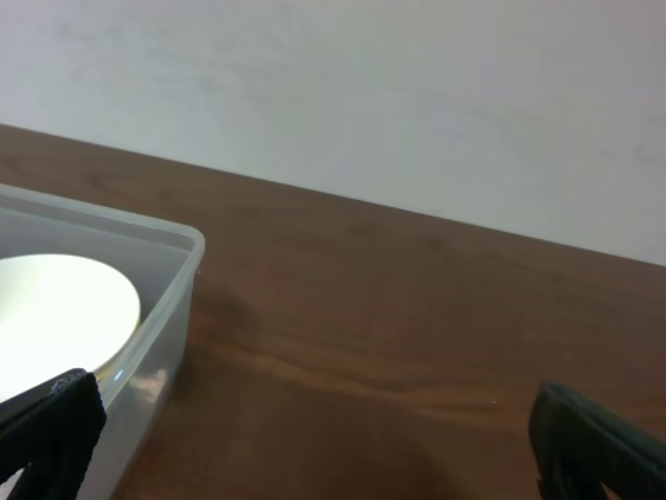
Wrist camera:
Q1. Compare the depth of the spot at x=297, y=260 and the spot at x=421, y=214. Which is farther?
A) the spot at x=297, y=260
B) the spot at x=421, y=214
A1. B)

Q2. Compare the depth of the spot at x=164, y=440 and the spot at x=600, y=160. Which is farther?
A) the spot at x=600, y=160
B) the spot at x=164, y=440
A2. A)

Q3. Is the spot at x=555, y=165 nearer than 20 cm to the camera or not?
A) No
B) Yes
A3. A)

Q4. What's the camera depth reading for the spot at x=584, y=220?
A) 59.9 cm
B) 93.0 cm
C) 144.4 cm
A4. A)

Q5. distance from camera to the spot at x=131, y=86?
A) 18.0 cm
B) 55.9 cm
C) 31.7 cm
A5. B)

Q6. Kindly provide the distance between the spot at x=584, y=220 and the spot at x=555, y=165.
A) 8.9 cm
B) 17.0 cm
C) 32.3 cm
D) 4.7 cm
A6. A)

